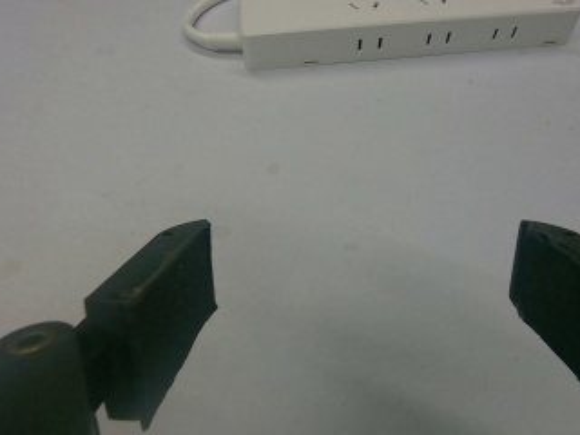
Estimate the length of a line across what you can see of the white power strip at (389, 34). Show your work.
True span ≈ 21.1 cm
Opposite edges: (240, 34), (570, 34)
Span in pixels = 570 - 240 = 330 px
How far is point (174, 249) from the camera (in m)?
0.081
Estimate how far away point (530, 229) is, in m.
0.088
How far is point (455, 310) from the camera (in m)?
0.157
